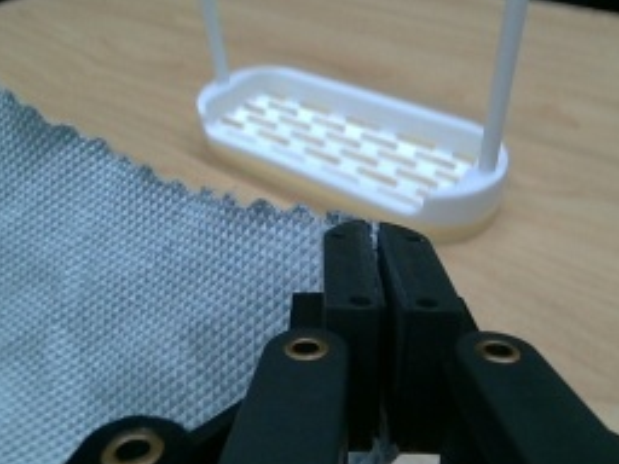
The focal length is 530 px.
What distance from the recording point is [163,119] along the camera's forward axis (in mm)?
324

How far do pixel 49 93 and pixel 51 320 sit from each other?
0.236 metres

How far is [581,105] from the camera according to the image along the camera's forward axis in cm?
30.5

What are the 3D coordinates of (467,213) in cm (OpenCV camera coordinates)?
(6.6, -0.7, 21.6)

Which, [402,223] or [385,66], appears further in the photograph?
[385,66]

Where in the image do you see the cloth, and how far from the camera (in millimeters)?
[44, 298], 185 millimeters

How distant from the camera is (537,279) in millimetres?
207

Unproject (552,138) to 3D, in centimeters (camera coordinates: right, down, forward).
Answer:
(13.1, -5.0, 28.0)

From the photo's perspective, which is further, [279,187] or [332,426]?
[279,187]

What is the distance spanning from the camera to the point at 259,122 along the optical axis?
28.8 centimetres

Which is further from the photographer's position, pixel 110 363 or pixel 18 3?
pixel 18 3

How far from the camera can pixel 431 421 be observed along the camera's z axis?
79 millimetres

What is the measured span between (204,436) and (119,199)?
135mm

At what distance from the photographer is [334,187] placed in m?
0.236

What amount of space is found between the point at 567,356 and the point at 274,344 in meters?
0.147

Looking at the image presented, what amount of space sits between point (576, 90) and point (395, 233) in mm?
273

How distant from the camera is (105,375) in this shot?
0.553ft

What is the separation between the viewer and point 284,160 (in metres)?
0.250
